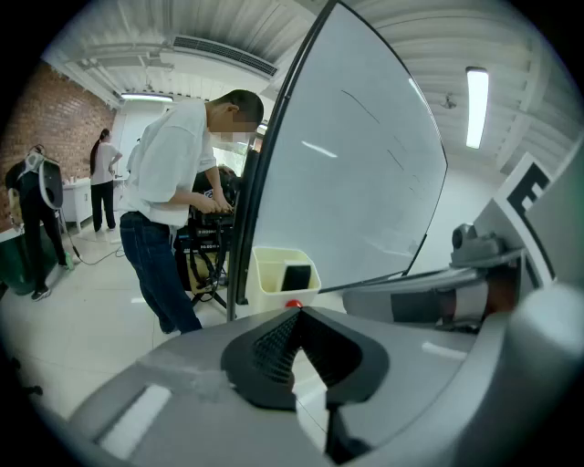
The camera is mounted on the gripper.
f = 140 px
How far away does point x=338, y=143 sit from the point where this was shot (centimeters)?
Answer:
The range from the camera to point x=338, y=143 is 24.9 cm.
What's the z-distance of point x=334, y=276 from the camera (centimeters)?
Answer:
Point x=334, y=276 sits 39.2 cm from the camera.
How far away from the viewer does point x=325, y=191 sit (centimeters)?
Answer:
The camera's distance to point x=325, y=191 comes out to 27.5 cm.
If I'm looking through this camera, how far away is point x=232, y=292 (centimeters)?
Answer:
The camera sees point x=232, y=292 at a depth of 26.1 cm.
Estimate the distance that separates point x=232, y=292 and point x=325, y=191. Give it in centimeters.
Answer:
The 3D distance between point x=232, y=292 and point x=325, y=191 comes to 28.7 cm.
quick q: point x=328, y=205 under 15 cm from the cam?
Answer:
no
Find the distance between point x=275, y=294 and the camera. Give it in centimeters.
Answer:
The scene depth at point x=275, y=294 is 19.9 cm.
